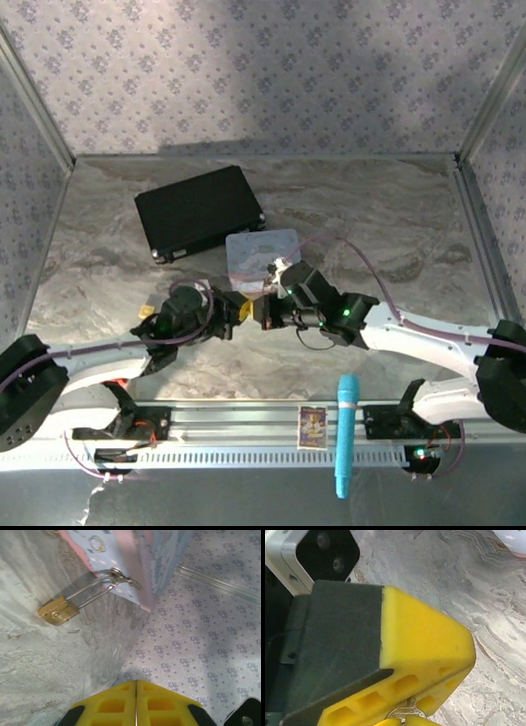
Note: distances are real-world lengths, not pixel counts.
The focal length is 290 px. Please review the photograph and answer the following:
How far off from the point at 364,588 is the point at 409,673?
0.037 metres

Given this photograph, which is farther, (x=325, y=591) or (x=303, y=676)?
(x=325, y=591)

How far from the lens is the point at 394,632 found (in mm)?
93

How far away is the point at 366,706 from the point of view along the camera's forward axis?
0.100m

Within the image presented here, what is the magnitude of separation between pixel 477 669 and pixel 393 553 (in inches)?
5.78

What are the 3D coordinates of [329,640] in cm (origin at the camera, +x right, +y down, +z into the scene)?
(-2.2, 0.4, 10.0)

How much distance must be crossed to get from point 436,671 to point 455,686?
0.060 feet

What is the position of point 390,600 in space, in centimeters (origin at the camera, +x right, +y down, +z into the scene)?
(-0.2, -0.9, 10.1)

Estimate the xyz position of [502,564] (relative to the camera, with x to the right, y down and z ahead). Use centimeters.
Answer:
(8.2, -4.9, 22.0)

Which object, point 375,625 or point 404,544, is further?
point 404,544

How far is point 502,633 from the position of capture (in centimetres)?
21.1

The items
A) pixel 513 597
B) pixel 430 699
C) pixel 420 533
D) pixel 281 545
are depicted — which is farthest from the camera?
pixel 420 533

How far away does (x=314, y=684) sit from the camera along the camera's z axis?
0.092m

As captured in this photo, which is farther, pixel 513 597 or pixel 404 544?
pixel 404 544

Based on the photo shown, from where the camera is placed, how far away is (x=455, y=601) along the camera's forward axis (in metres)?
0.240

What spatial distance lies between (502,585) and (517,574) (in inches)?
0.53

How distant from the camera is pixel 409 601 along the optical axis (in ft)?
0.338

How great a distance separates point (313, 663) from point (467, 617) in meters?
0.161

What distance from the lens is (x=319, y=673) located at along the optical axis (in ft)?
0.306

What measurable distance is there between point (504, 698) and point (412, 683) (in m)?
0.128

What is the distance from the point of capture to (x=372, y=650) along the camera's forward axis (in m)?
0.092

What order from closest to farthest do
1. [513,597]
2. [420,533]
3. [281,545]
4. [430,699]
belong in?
[430,699] → [281,545] → [513,597] → [420,533]

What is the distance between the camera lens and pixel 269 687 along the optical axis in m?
0.111
